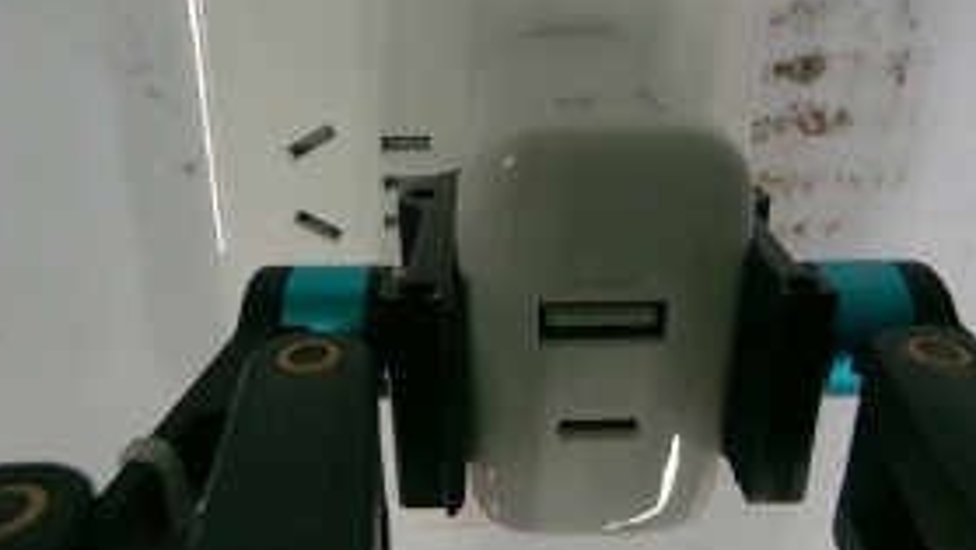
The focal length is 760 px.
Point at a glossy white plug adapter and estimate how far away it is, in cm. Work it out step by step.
Pixel: (603, 187)
Edges: (467, 283), (739, 283)
Size in pixels = 739 - 467 = 272 px
Physical size ≈ 3.1 cm
Distance = focal length * physical size / size in pixels = 760 * 3.1 / 272 = 8.7 cm
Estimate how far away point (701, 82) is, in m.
0.119
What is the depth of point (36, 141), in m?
0.138
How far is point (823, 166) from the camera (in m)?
0.157
